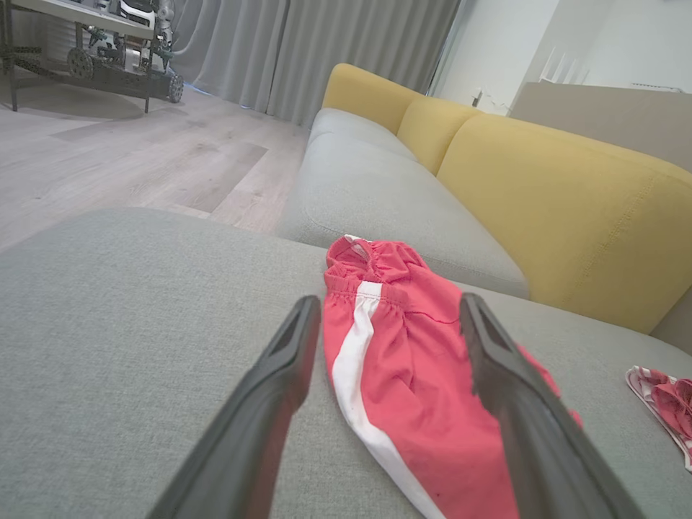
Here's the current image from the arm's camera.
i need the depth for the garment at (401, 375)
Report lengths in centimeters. I'd estimate 27.7 centimeters.
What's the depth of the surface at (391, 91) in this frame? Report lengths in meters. About 2.731 meters from the camera.
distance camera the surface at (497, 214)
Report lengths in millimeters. Depth: 1062 millimeters.
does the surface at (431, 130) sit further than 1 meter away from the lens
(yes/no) yes
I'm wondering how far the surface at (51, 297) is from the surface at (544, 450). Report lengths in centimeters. Somewhere around 35.3 centimeters.
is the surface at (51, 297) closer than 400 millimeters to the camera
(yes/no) yes
